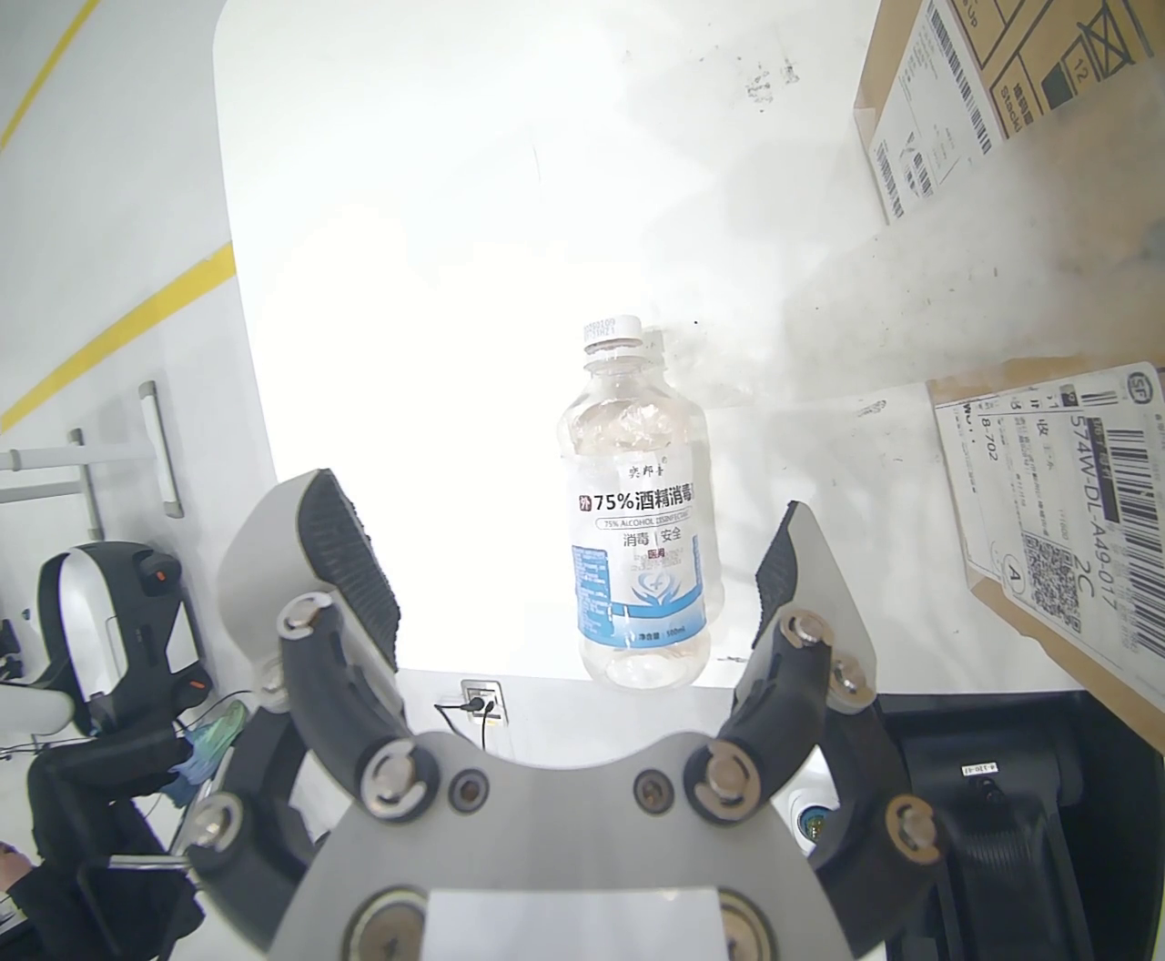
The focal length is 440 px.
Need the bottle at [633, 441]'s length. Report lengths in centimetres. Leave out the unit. 17.3
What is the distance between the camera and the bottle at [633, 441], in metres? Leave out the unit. 0.191
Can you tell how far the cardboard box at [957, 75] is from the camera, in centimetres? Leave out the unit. 11.1
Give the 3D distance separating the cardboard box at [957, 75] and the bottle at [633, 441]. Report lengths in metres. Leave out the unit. 0.156
